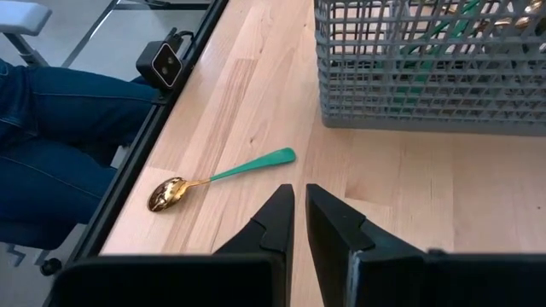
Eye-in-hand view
Q1. If a robot correctly reported which side of the green handle at 281,157 the spoon at 167,194 is on, what did it report, left or right?
A1. left

Q2. If you nudge a selection box from the spoon at 167,194 to the green handle at 281,157 on this image using arrow keys, do you press left or right?
A2. right

